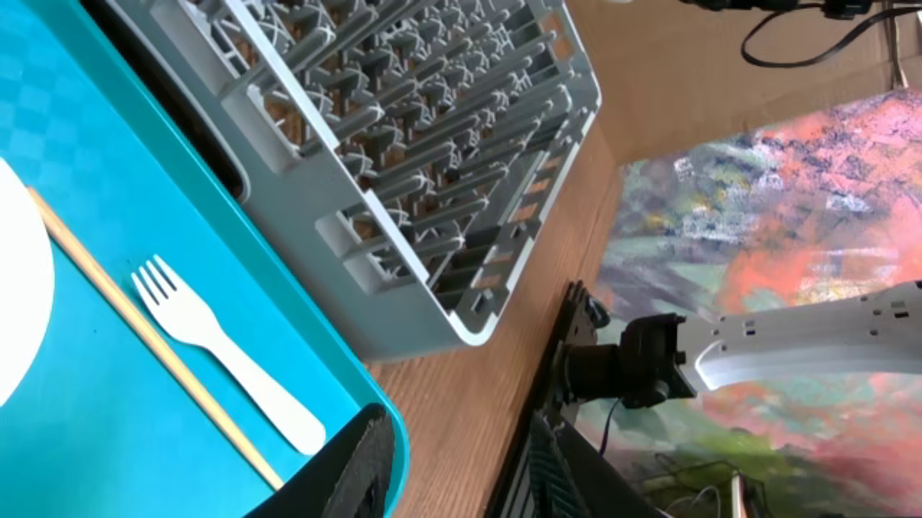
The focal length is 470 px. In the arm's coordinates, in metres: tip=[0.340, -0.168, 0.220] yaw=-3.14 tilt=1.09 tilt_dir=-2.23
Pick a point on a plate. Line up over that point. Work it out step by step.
Plate: pixel (26, 265)
Where the gripper would land: (113, 414)
Error right in the image ≈ -0.051 m
Error up in the image ≈ 0.064 m
Image right, in the arm's axes = (cos(yaw), sin(yaw)) = (cos(-3.14), sin(-3.14)) = (-1.000, -0.002)
Image up, in the arm's axes = (-sin(yaw), cos(yaw)) = (0.002, -1.000)
Move = error right × image right + error up × image up = -0.051 × (-1.000, -0.002) + 0.064 × (0.002, -1.000) = (0.051, -0.064) m
Goal = tip + move = (0.340, -0.168) + (0.051, -0.064) = (0.391, -0.232) m
Length of the move = √(0.051² + (-0.064)²) = 0.082 m
Already lined up (within 0.02 m)? 0.082 ≥ 0.02, so no
